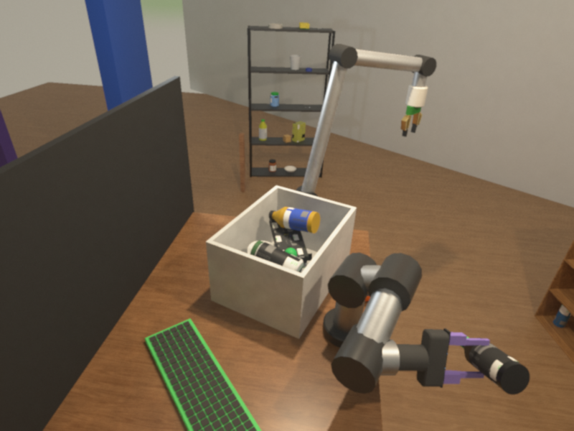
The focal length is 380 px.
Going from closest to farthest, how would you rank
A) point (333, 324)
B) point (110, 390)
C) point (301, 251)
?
1. point (110, 390)
2. point (333, 324)
3. point (301, 251)

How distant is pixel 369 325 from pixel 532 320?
64.72 inches

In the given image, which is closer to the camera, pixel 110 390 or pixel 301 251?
pixel 110 390

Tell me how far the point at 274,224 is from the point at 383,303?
1.672ft

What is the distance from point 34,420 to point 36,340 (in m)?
0.17

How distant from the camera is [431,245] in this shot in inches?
100.94

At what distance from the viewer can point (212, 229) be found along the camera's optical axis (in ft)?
4.93

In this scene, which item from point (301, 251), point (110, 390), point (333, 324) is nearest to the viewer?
point (110, 390)

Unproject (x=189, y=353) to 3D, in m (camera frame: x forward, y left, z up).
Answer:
(0.986, 0.252, -0.354)

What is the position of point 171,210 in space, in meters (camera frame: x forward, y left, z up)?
(1.384, 0.416, 0.019)

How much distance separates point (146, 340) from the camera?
3.340ft

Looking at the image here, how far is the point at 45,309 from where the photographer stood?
0.79 m

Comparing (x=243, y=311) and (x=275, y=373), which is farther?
(x=243, y=311)

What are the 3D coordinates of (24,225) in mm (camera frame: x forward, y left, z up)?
(715, 490, -19)

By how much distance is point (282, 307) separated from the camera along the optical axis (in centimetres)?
103.2

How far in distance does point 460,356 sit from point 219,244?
137.8 centimetres

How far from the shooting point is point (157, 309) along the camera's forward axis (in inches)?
44.67

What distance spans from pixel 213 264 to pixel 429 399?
1146 mm

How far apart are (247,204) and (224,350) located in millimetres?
1979

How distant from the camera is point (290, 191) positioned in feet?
4.36

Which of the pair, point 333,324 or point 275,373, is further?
point 333,324

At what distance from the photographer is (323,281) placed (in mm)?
1125

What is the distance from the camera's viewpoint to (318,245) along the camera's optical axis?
1381 millimetres
